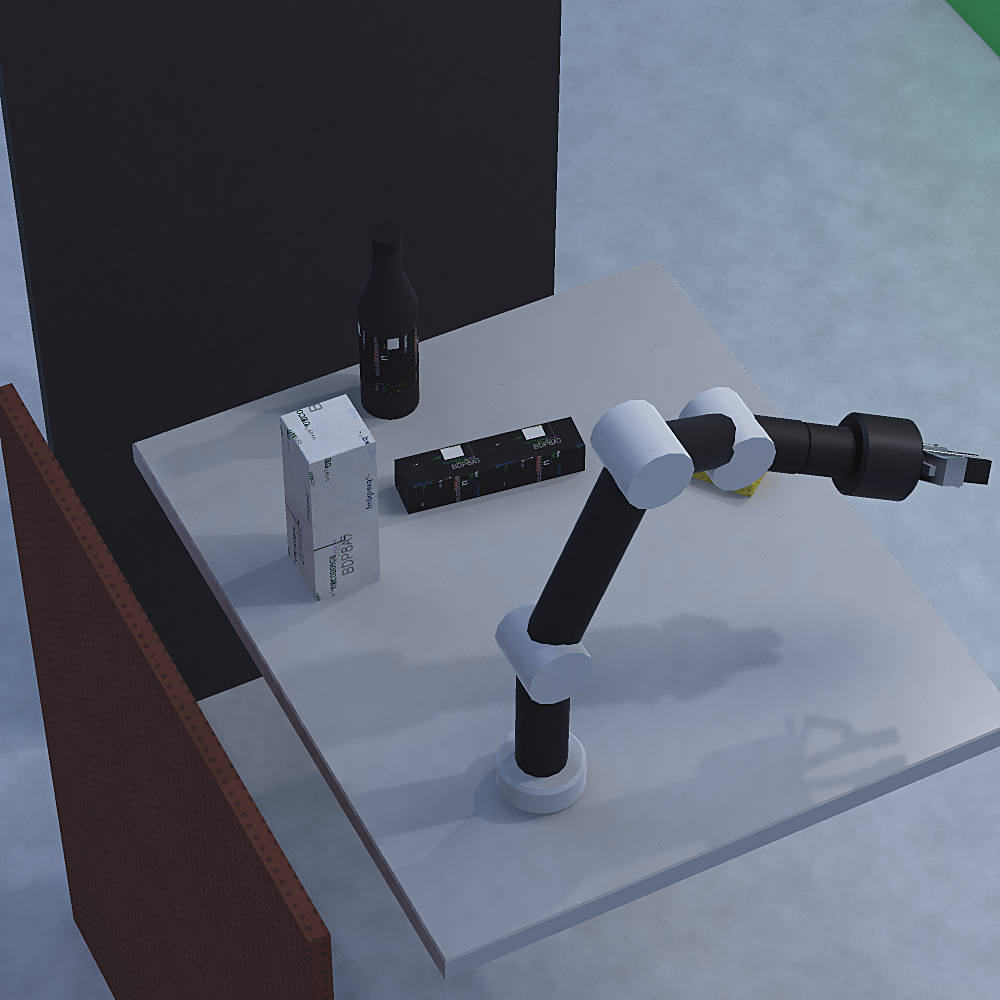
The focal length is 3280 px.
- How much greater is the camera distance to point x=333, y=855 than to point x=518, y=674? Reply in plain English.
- Depth difference is 3.4 feet.
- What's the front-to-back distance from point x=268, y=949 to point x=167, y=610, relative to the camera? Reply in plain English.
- That's about 3.3 feet.
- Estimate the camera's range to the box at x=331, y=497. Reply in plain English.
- 10.1 feet or so.
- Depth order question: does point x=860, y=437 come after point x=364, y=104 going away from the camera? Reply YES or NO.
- NO
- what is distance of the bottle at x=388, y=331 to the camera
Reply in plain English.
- 10.7 feet.
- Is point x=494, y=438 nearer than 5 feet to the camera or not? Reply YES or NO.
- NO
